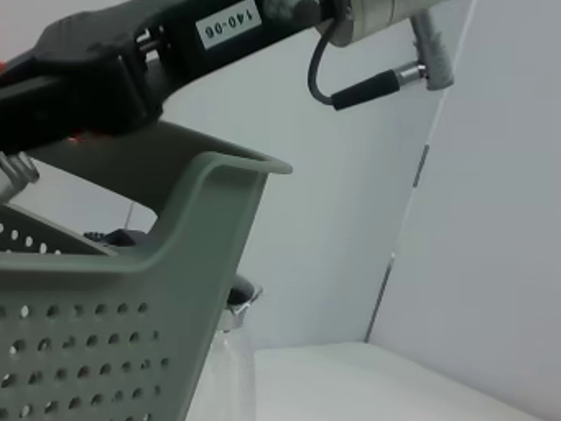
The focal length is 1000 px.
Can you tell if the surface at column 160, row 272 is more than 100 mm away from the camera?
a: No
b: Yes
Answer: b
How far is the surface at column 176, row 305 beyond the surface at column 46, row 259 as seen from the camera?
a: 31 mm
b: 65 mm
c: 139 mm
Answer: b
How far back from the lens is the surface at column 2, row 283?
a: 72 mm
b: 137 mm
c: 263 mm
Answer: c
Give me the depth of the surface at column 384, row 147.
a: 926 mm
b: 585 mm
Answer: a
